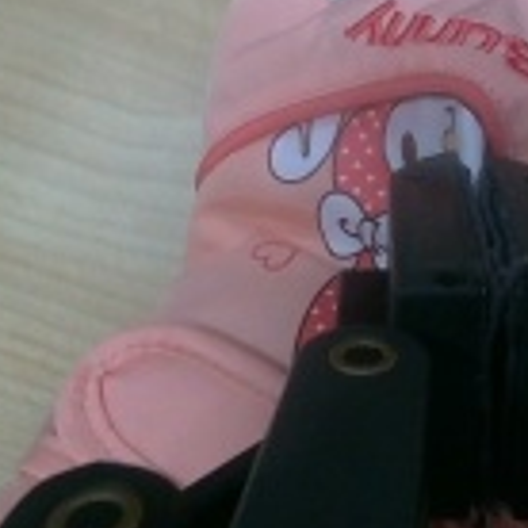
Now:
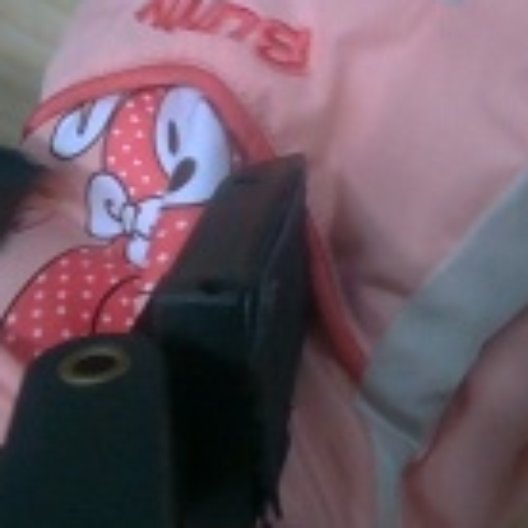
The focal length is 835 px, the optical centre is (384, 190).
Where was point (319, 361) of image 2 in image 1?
out of view
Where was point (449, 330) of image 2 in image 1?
out of view
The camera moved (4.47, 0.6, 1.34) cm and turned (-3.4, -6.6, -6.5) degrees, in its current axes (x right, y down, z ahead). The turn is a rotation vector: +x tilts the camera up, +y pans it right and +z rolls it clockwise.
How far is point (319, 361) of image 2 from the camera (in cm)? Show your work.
Match in image 1: out of view, so can't triangulate
Depth by eye ≈ 9.3 cm
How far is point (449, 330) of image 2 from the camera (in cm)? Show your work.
Match in image 1: out of view, so can't triangulate
Depth by eye ≈ 9.5 cm
